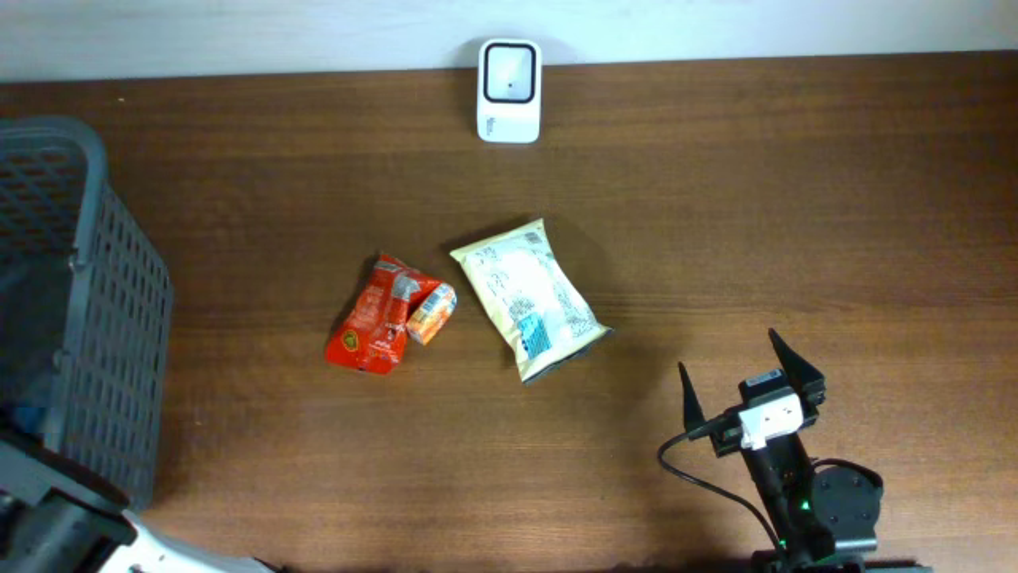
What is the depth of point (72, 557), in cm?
48.4
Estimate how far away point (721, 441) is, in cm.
69.9
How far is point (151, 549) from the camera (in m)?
0.540
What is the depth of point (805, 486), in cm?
61.3
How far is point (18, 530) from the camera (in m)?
0.469
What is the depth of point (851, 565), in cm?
66.4
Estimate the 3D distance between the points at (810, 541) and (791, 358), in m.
0.175
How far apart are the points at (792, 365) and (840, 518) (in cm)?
16.7
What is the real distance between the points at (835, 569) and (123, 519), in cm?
59.2
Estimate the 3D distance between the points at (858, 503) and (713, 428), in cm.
14.7
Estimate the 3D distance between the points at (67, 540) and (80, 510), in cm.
2.1
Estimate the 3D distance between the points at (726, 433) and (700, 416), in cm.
2.9
